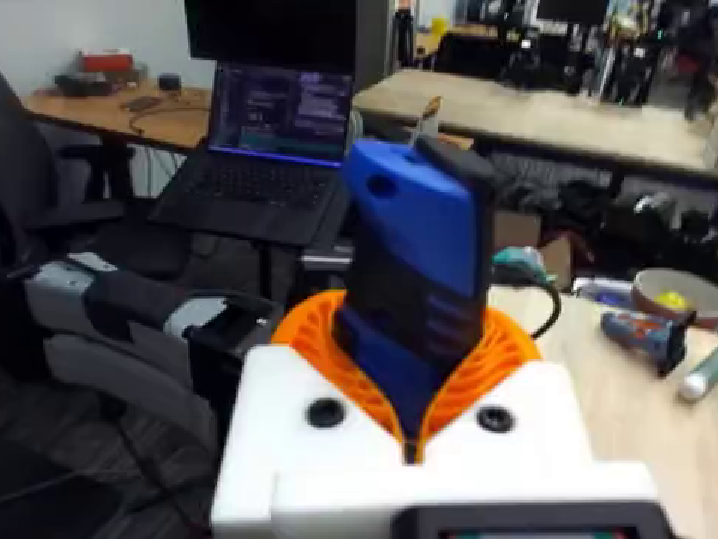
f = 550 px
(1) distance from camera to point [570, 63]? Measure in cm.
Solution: 400.7 centimetres
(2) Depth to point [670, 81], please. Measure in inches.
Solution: 222.7 inches
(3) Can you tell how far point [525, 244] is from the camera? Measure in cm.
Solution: 115.8 centimetres
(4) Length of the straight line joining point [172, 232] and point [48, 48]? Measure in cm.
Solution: 91.5 centimetres
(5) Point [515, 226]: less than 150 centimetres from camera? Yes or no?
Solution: yes
